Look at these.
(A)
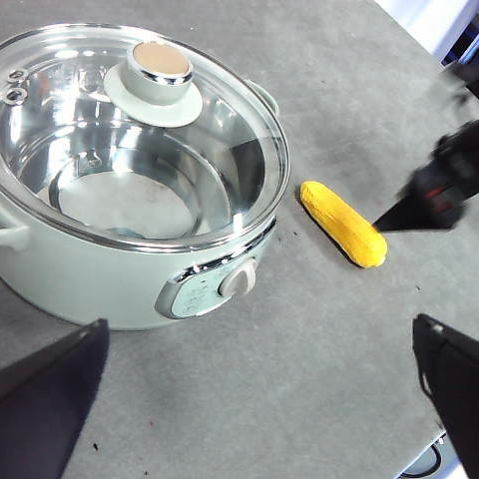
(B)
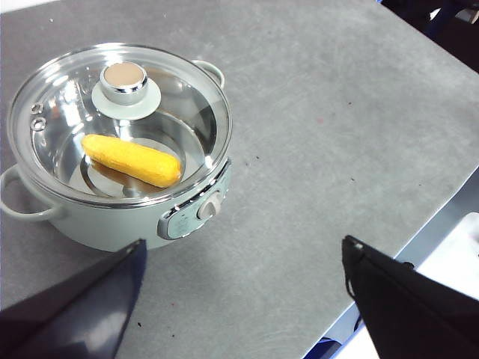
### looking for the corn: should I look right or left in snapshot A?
Right

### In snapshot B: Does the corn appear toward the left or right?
Left

